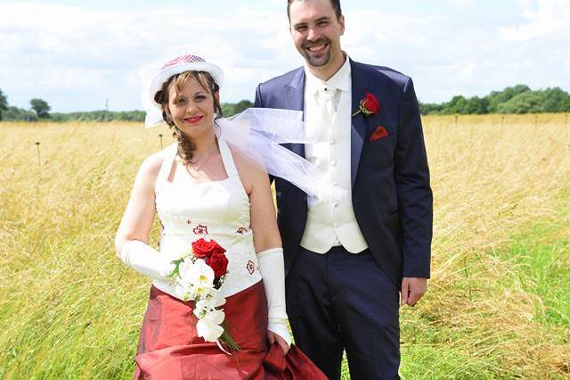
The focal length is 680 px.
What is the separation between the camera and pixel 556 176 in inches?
323

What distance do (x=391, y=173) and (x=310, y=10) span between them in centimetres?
75

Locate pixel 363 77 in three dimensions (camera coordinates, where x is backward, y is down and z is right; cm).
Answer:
(-288, -48, 33)

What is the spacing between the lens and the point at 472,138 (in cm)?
1181

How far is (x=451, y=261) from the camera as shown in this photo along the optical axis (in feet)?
15.5

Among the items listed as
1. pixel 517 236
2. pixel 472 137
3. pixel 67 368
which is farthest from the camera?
pixel 472 137

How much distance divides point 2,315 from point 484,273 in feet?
10.5

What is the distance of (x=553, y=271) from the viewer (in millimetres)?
5402

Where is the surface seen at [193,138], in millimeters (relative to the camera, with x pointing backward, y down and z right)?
(-2637, -199, -355)

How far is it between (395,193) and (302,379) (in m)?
0.88

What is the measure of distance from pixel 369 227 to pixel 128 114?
18595 millimetres

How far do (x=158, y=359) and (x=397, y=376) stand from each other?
1.14 m

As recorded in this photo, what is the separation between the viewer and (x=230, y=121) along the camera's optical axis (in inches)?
111

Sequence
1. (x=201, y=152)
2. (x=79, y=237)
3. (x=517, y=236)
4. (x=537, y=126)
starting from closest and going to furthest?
(x=201, y=152) → (x=79, y=237) → (x=517, y=236) → (x=537, y=126)

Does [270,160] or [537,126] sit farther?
[537,126]

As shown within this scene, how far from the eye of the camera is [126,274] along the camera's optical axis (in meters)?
4.19

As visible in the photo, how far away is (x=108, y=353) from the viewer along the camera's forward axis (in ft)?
11.5

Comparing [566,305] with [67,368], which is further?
[566,305]

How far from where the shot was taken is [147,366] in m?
2.34

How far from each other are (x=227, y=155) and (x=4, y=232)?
2.53 meters

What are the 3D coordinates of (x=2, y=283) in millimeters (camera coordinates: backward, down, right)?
(-3740, 513, -1558)

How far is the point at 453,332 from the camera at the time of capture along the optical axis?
4.32 m

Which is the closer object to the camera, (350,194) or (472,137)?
(350,194)
